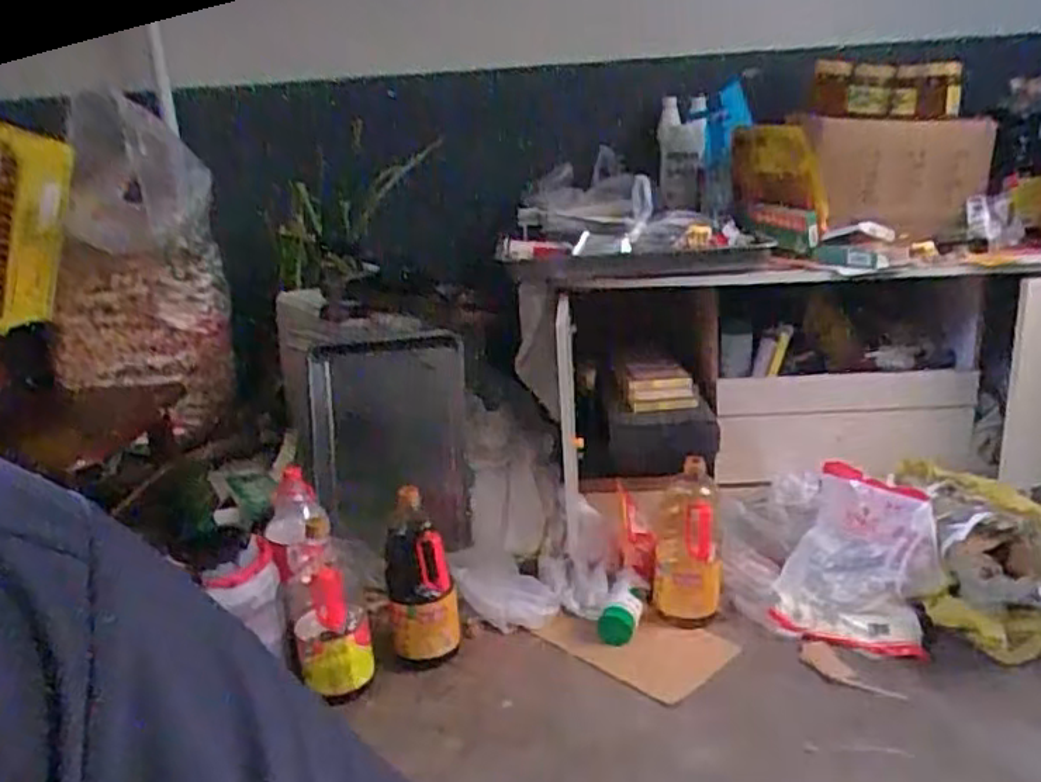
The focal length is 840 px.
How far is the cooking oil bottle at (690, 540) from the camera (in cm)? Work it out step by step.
Edges: (688, 455), (688, 625)
Real size ~ 28.2 cm
Apparent size = 625 - 455 = 170 px
Depth = focal length * real size / apparent size = 840 * 28.2 / 170 = 139.3 cm
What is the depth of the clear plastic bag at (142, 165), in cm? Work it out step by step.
Edges: (114, 90), (114, 254)
Real size ~ 29.9 cm
Apparent size = 254 - 90 = 164 px
Depth = focal length * real size / apparent size = 840 * 29.9 / 164 = 153.1 cm
